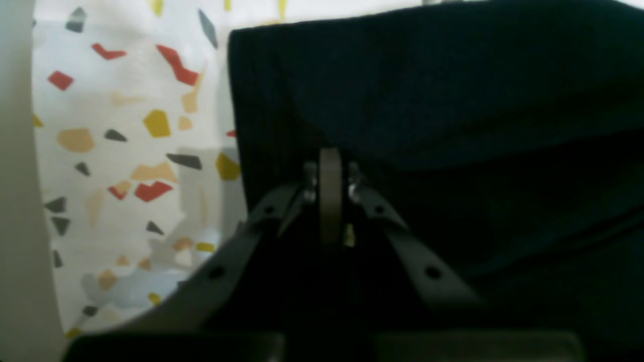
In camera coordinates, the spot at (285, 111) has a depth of 11.2 centimetres.
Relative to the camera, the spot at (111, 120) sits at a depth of 12.1 centimetres.
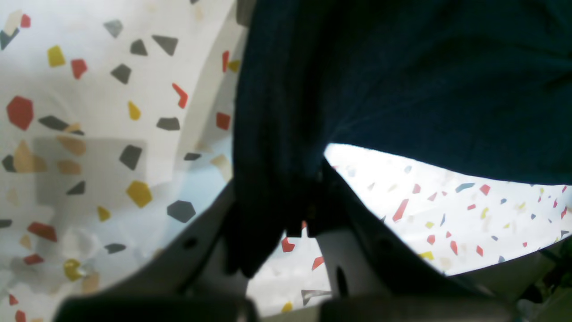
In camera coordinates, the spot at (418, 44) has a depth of 14.1 centimetres.
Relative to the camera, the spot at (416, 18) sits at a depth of 13.4 centimetres.
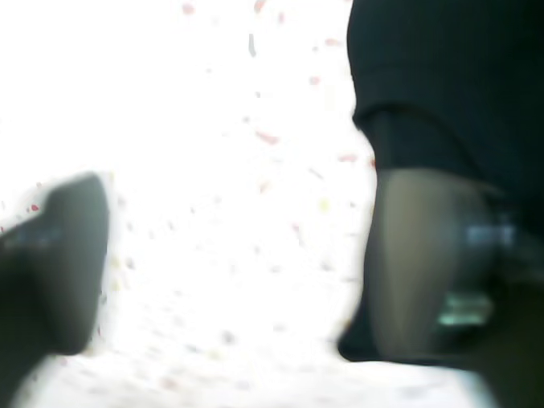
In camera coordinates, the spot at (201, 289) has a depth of 30.5 centimetres.
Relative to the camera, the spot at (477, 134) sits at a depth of 20.9 centimetres.
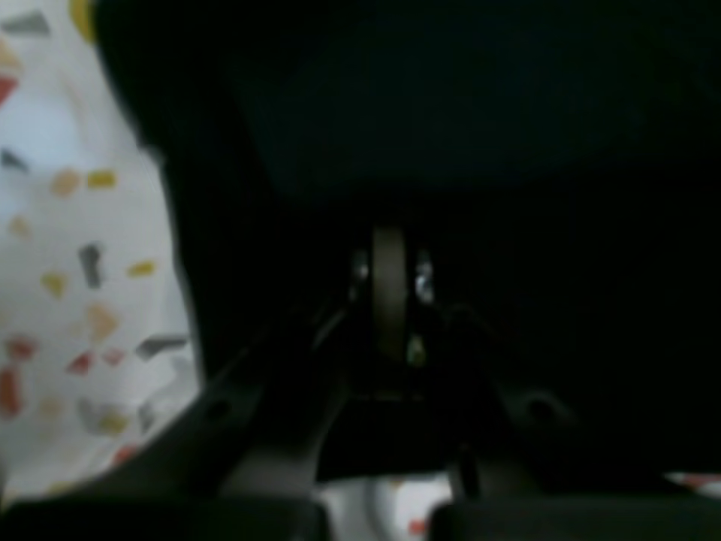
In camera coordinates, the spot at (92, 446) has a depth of 16.3 centimetres.
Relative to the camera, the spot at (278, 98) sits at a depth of 11.8 centimetres.
